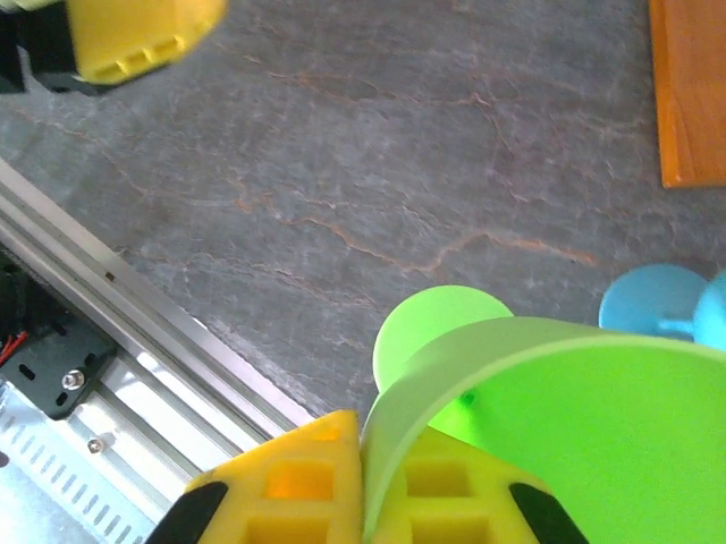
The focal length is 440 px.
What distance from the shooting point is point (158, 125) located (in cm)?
33.4

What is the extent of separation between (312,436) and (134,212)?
1.013 feet

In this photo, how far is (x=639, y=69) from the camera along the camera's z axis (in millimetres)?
288

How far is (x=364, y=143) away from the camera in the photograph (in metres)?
0.310

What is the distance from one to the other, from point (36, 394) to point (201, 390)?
0.124m

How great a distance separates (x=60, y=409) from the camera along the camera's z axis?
315mm

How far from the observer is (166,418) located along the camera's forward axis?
311mm

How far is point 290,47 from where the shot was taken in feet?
1.064

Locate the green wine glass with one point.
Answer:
[545,419]

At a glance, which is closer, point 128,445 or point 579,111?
point 579,111

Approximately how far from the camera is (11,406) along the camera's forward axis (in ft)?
1.080

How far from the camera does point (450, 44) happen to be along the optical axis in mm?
307

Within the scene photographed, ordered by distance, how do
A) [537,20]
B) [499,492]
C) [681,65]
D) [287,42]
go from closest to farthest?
[499,492], [681,65], [537,20], [287,42]

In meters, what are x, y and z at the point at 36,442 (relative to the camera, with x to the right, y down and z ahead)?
(-0.244, 0.129, 0.324)

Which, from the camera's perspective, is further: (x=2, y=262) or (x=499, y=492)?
(x=2, y=262)

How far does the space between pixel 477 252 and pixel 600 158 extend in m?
0.101

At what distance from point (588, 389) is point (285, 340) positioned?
22.6 centimetres

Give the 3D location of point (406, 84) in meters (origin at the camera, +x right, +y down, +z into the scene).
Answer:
(0.027, -0.129, 0.309)
